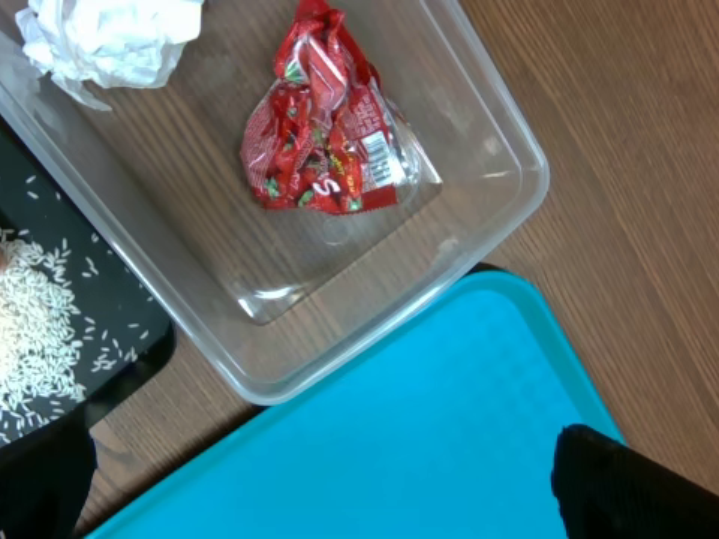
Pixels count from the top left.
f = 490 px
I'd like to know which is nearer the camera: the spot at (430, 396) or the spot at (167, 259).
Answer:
The spot at (167, 259).
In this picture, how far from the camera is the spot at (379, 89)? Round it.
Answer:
12 inches.
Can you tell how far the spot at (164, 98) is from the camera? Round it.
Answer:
11 inches.
